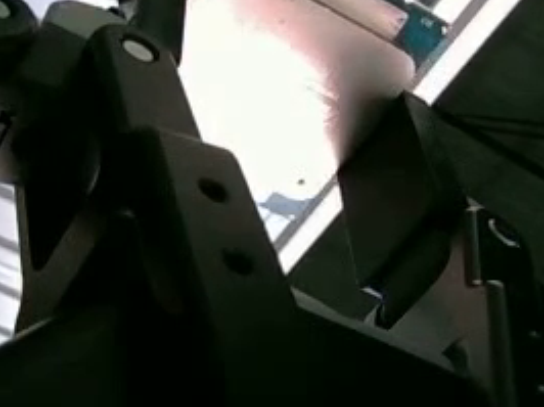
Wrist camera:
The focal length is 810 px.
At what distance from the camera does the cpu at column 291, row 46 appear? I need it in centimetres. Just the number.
14.0
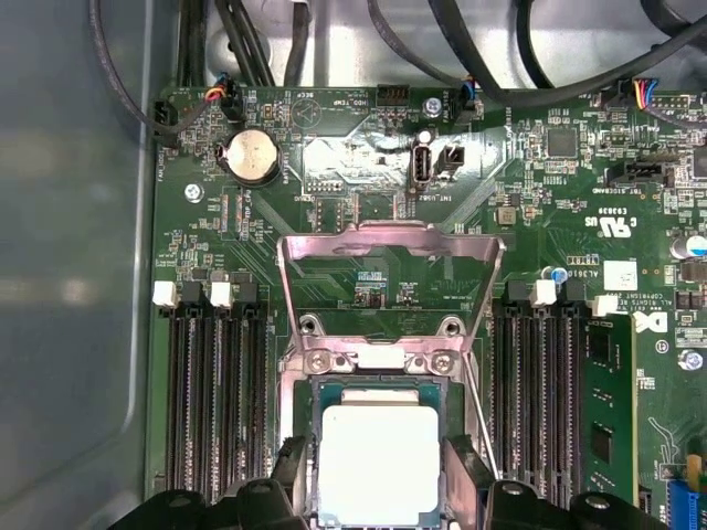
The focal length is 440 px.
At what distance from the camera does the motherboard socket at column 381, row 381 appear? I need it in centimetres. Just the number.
16.5
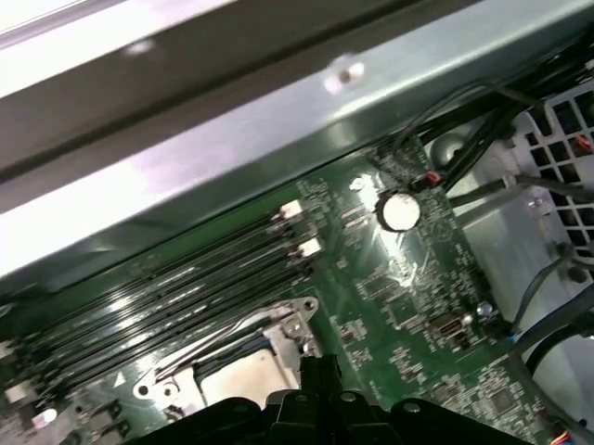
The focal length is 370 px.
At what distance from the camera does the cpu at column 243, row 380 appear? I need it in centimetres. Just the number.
18.4
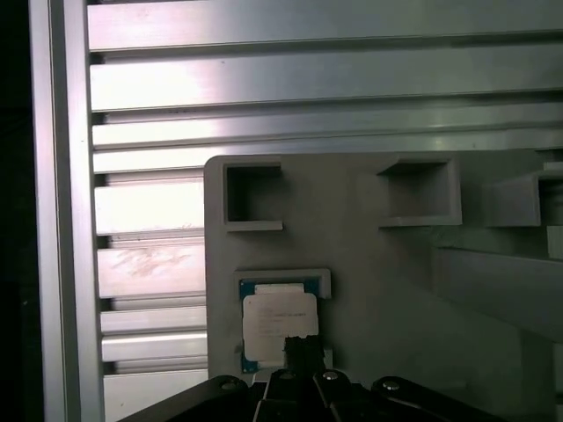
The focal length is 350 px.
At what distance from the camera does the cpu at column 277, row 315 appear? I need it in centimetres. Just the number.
20.0
